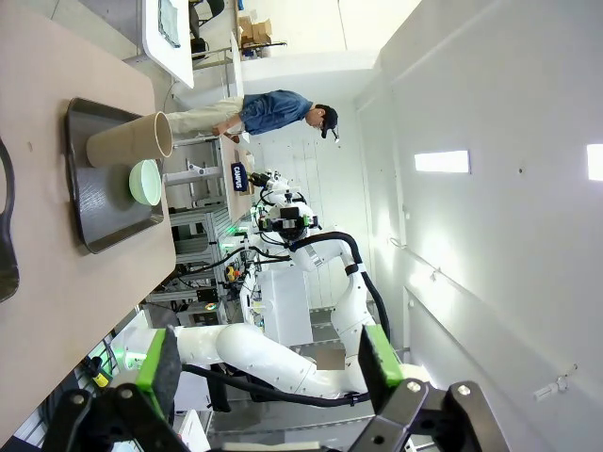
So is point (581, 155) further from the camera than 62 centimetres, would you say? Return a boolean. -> true
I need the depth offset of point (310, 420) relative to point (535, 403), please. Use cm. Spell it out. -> one hundred ninety-three centimetres
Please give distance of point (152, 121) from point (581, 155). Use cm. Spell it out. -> one hundred eighty-three centimetres
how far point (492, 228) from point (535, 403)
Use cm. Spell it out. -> one hundred thirty centimetres
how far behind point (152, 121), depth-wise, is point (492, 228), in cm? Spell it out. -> one hundred sixty-seven centimetres
